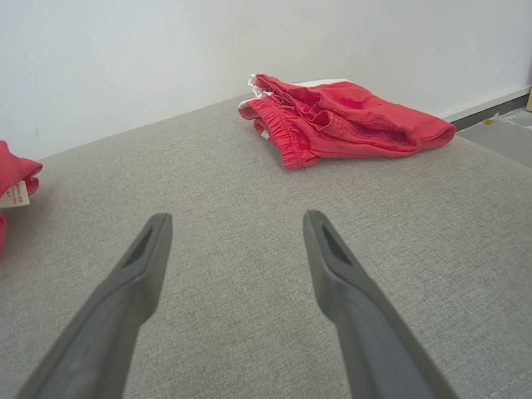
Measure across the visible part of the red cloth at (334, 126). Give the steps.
Physical size ≈ 20.1 cm
Edges: (249, 119), (453, 136)
Apparent size = sqrt((453 - 249)^2 + (136 - 119)^2) = 205 px
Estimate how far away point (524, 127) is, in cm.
85.9
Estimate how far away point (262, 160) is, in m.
0.32
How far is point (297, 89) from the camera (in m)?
0.30
